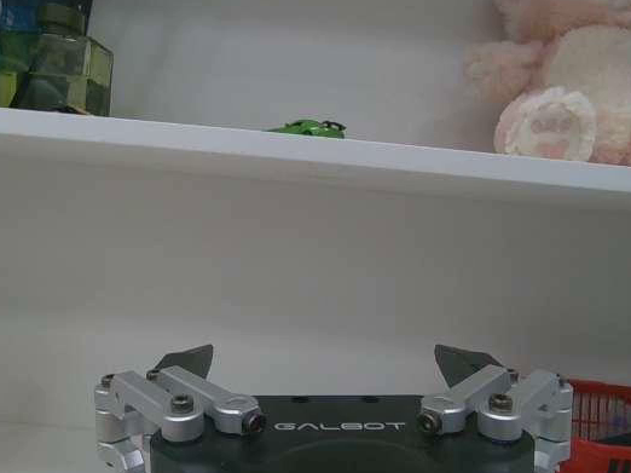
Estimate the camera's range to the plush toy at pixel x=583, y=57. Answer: 46.0 centimetres
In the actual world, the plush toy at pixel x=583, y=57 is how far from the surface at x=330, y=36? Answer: 26.7 centimetres
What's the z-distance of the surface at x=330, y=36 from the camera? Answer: 56.8 centimetres
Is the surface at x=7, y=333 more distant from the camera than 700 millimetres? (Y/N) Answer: N
